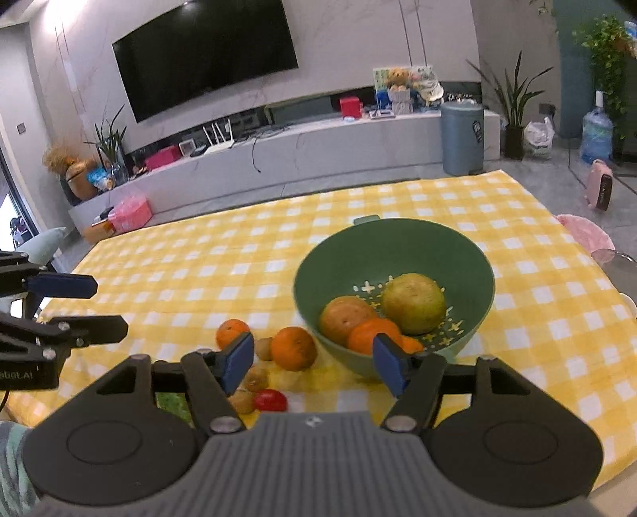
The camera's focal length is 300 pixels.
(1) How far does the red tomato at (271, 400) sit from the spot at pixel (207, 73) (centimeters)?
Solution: 195.0cm
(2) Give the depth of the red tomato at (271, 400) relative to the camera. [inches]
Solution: 10.4in
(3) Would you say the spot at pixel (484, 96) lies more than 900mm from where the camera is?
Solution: yes
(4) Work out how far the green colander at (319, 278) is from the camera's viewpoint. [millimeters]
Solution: 334mm
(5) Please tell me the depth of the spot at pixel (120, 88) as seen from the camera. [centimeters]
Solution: 155.9cm
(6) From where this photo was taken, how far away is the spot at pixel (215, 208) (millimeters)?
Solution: 1776mm
